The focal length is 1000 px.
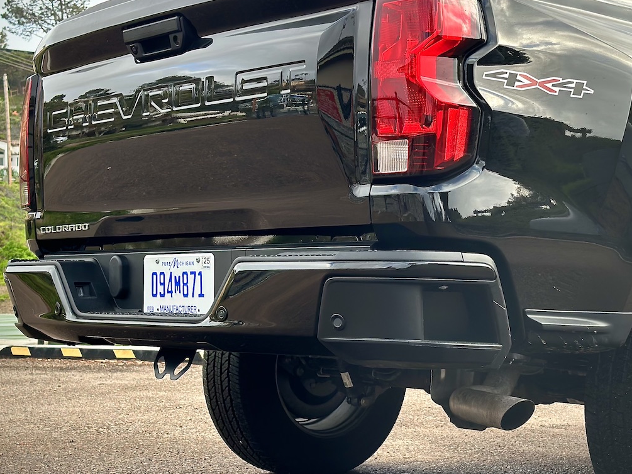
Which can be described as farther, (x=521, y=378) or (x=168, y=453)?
(x=168, y=453)

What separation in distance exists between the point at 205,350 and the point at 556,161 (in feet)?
4.28

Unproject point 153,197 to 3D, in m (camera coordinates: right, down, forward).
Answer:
(-0.48, -0.12, 3.01)

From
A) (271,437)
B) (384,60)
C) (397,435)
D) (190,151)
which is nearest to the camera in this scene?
(384,60)

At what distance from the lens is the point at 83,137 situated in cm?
326

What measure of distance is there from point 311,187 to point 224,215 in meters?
0.33

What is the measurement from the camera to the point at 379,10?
8.21 feet

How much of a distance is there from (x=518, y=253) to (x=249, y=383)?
1735mm

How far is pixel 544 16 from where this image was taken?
2606mm

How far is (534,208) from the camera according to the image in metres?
2.50

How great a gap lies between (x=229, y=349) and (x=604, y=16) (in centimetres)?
142

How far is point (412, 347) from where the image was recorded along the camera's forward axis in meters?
2.40

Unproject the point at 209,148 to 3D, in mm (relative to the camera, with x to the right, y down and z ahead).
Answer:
(-299, -251, 2836)

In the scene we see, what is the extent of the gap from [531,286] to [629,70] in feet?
2.22

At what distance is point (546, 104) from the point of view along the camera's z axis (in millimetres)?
2522

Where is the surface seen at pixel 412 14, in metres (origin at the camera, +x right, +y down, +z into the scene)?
(0.24, -0.55, 2.45)

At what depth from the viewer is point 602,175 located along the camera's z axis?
260cm

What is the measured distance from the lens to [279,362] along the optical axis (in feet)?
12.6

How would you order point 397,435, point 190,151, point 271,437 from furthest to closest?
point 397,435
point 271,437
point 190,151

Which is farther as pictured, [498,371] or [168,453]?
[168,453]

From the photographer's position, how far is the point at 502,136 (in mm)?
2453

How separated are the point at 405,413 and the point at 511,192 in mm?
3496

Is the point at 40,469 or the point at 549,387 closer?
the point at 549,387
